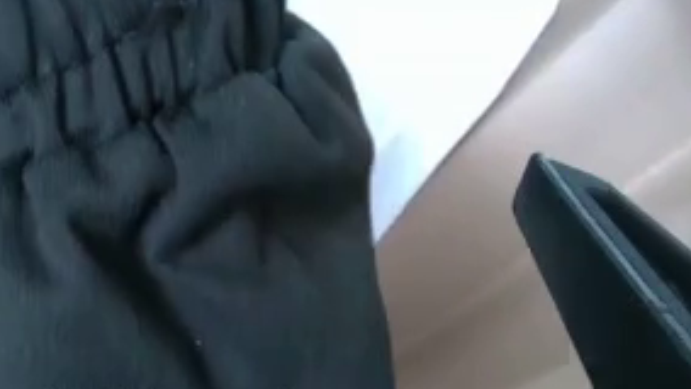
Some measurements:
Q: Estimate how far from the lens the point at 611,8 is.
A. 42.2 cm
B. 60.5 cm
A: B
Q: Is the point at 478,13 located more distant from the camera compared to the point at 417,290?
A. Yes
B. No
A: B
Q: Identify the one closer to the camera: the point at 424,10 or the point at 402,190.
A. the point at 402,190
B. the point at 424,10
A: B
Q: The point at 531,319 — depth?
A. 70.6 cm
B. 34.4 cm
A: A
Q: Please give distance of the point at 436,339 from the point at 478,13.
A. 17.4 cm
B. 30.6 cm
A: B
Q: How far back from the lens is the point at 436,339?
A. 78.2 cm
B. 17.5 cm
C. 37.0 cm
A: A
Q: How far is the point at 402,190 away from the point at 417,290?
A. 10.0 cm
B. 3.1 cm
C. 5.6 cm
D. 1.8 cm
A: A
